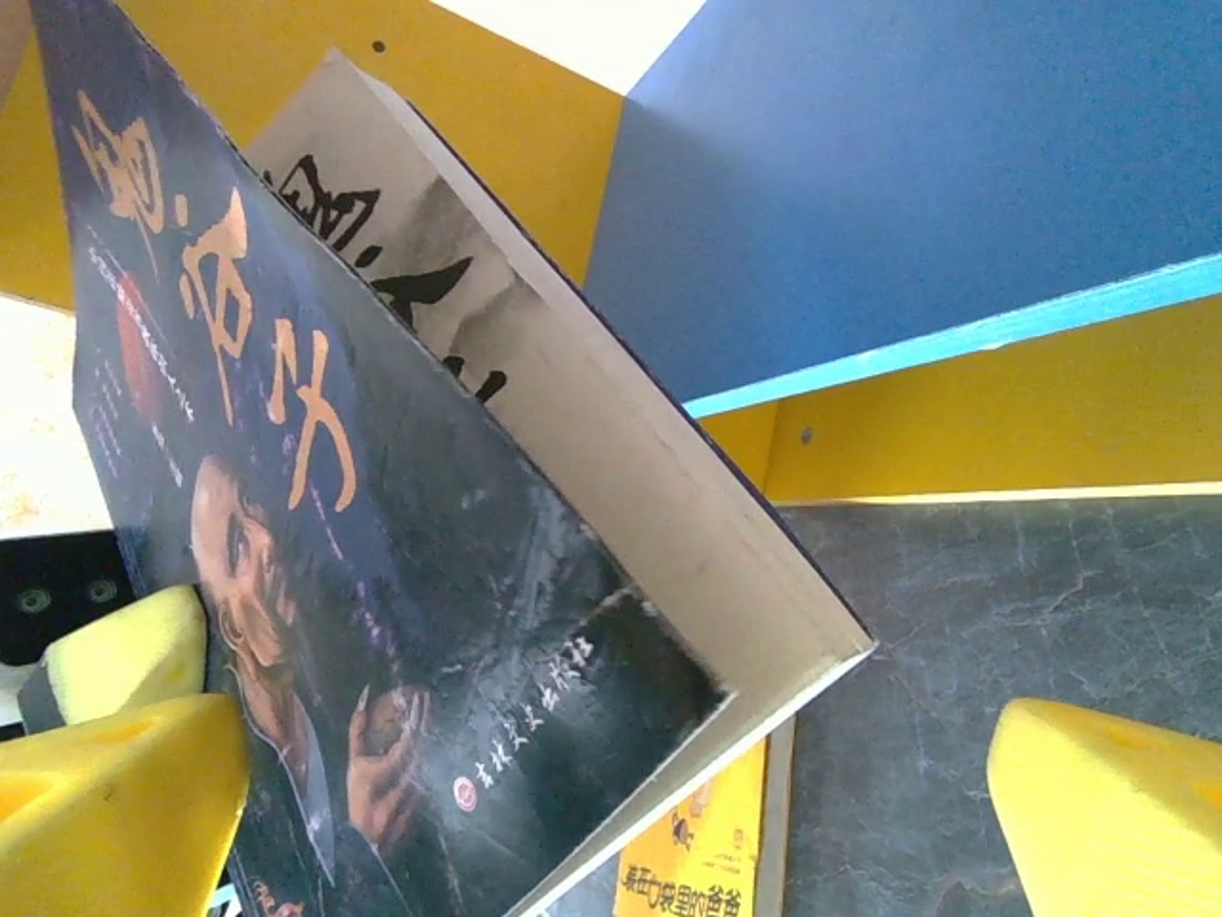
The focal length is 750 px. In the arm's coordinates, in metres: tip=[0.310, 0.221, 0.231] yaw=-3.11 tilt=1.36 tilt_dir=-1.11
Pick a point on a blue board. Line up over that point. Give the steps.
Blue board: at (860, 190)
Going straight down, the gripper lands at: (1009, 790)
Error right in the picture ≈ 0.012 m, ignoring height (the point only appears left of the landing spot because of the viewpoint)
Error up in the picture ≈ 0.145 m
Picture right, in the arm's axes = (cos(yaw), sin(yaw)) = (cos(-3.11), sin(-3.11)) = (-1.000, -0.032)
Picture up, in the arm's axes = (-sin(yaw), cos(yaw)) = (0.032, -1.000)
Move = error right × picture right + error up × picture up = 0.012 × (-1.000, -0.032) + 0.145 × (0.032, -1.000) = (-0.007, -0.145) m
Target = tip + move = (0.310, 0.221) + (-0.007, -0.145) = (0.303, 0.076) m
Length of the move = √((-0.007)² + (-0.145)²) = 0.145 m
Lined up to begin with (within 0.02 m)? 0.145 ≥ 0.02, so no
